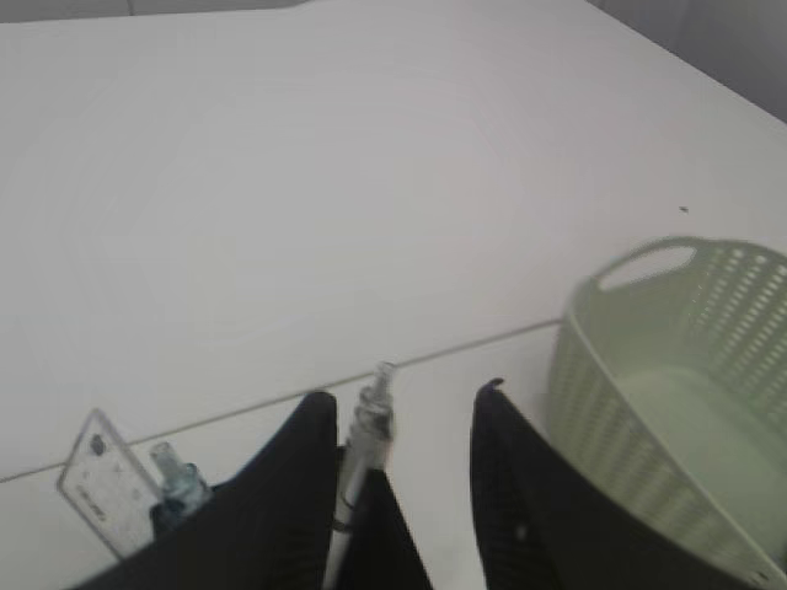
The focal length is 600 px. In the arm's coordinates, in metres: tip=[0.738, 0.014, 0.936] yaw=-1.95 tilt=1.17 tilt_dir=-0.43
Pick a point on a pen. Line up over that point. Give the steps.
Pen: at (370, 424)
Spot straight below the gripper: below the image
Error right in the image: about -0.003 m
Error up in the image: about 0.035 m
Image right, in the arm's axes = (cos(yaw), sin(yaw)) = (cos(-1.95), sin(-1.95)) = (-0.370, -0.929)
Image up, in the arm's axes = (-sin(yaw), cos(yaw)) = (0.929, -0.370)
Move = error right * image right + error up * image up = -0.003 * (-0.370, -0.929) + 0.035 * (0.929, -0.370) = (0.034, -0.010) m
Target = tip + move = (0.738, 0.014) + (0.034, -0.010) = (0.772, 0.004) m
Length of the move = sqrt(0.034^2 + (-0.010)^2) = 0.035 m
Lined up already (within 0.02 m)? 0.035 >= 0.02, so no
